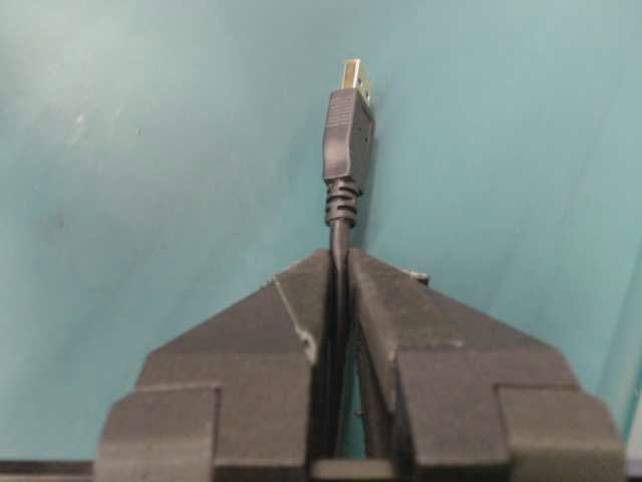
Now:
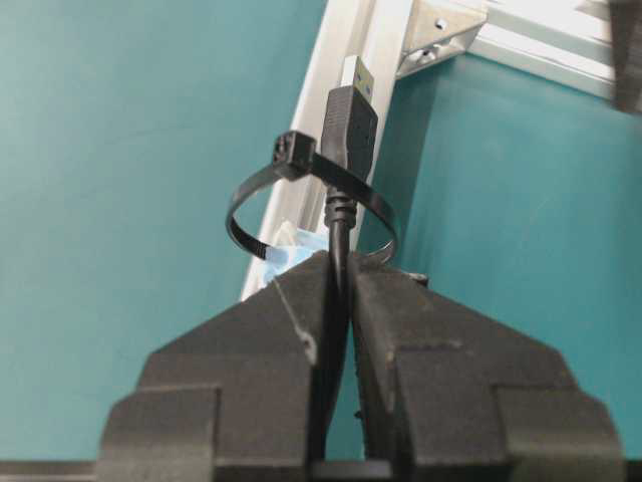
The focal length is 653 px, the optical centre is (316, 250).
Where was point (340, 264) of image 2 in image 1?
moved
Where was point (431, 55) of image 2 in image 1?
out of view
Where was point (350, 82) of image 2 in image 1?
moved
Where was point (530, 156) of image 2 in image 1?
out of view
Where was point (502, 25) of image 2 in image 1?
out of view
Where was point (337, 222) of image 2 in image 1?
moved
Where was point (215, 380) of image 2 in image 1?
on the gripper
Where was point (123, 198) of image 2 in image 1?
[505, 255]
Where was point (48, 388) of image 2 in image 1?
out of view
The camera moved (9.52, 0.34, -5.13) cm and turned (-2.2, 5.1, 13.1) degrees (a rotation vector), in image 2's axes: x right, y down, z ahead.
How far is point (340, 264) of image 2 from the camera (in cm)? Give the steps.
In image 1: it moved, so can't triangulate
Depth by eye ≈ 15.3 cm
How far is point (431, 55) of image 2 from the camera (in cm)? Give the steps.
In image 1: out of view, so can't triangulate
Depth by eye ≈ 24.4 cm
